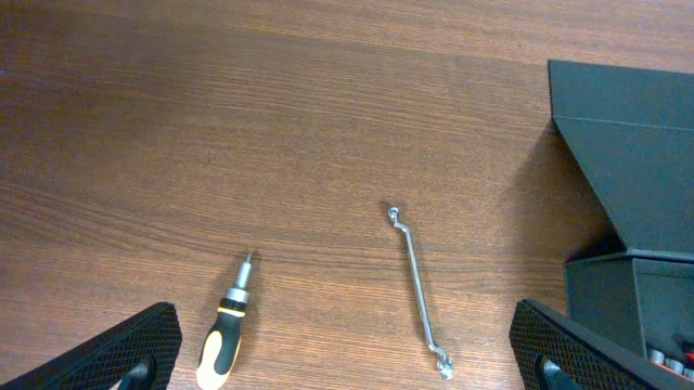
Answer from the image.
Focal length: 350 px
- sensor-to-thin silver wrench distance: 32 cm
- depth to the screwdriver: 30 cm
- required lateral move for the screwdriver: left
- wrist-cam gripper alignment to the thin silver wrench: right by 9 cm, then down by 20 cm
